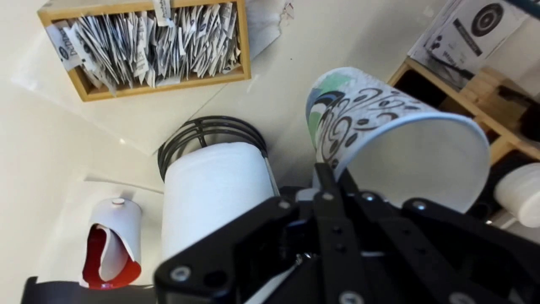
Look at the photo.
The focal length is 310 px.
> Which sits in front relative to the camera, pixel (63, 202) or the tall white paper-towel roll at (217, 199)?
Closer: the tall white paper-towel roll at (217, 199)
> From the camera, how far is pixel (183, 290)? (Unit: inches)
About 3.2 inches.
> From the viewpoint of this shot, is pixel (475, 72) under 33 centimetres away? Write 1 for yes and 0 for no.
0
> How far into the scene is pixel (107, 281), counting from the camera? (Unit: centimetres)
46.0 centimetres, roughly.
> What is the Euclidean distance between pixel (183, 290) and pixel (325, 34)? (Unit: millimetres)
Straight line: 376 millimetres.
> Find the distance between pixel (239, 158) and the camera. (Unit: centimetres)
About 39.4 centimetres from the camera.
